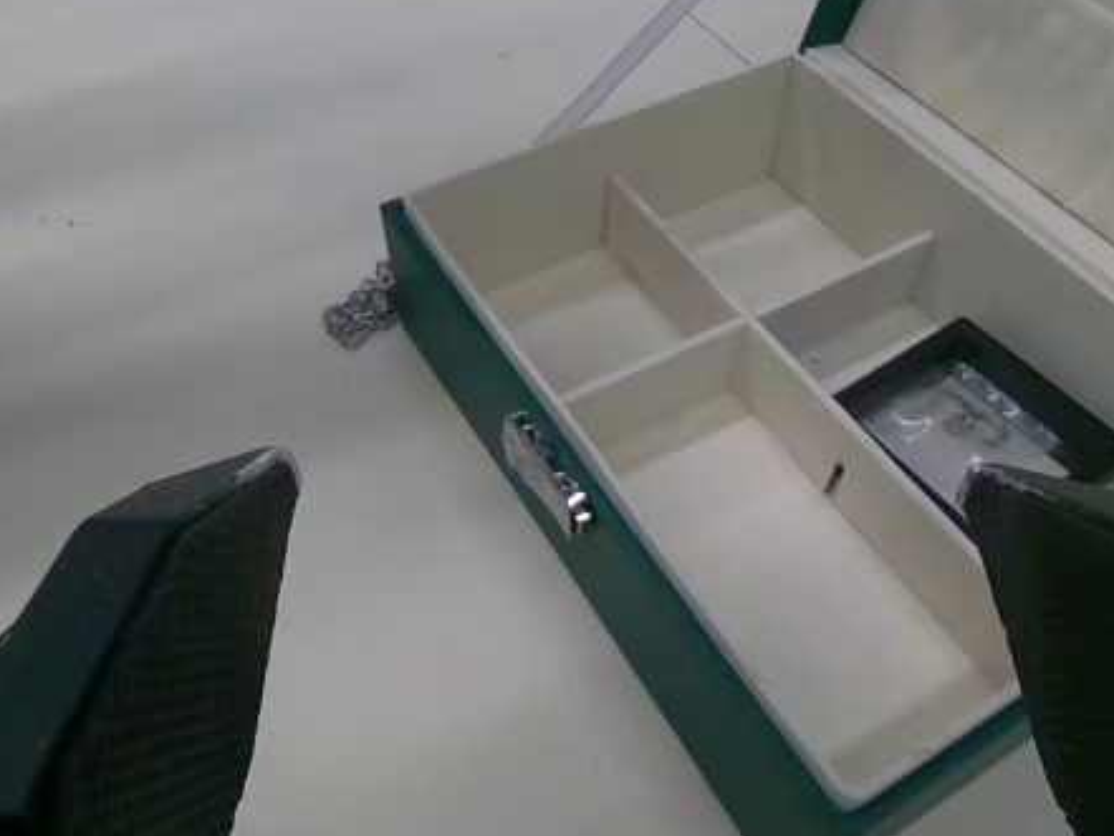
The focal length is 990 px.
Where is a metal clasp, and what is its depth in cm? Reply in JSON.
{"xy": [534, 460], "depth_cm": 25.5}
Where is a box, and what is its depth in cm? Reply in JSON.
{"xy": [645, 299], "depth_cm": 34.9}
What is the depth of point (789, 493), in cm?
30.3
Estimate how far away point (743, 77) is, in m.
0.34
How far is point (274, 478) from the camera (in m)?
0.09
